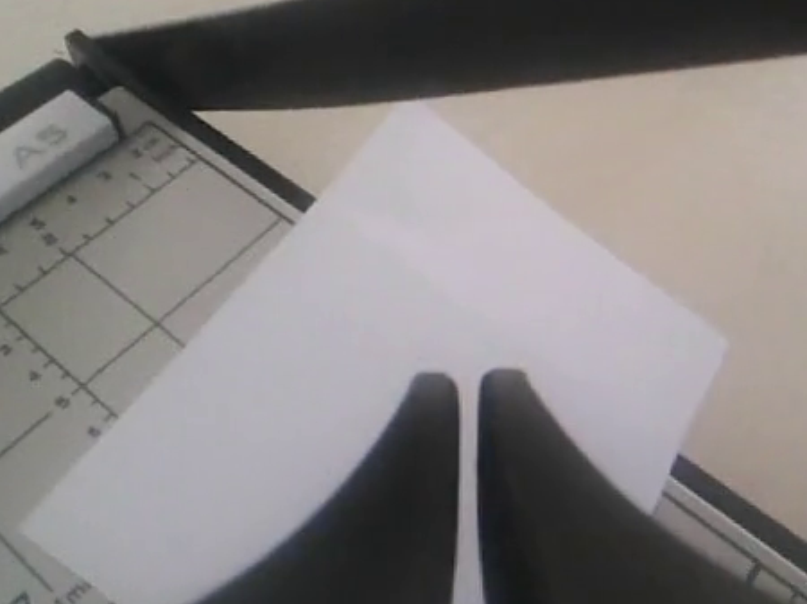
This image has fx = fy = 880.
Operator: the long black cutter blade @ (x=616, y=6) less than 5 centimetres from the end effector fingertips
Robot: no
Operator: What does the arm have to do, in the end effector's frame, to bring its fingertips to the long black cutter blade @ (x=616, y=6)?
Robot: 1.9 centimetres right; 5.8 centimetres up; 2.6 centimetres forward
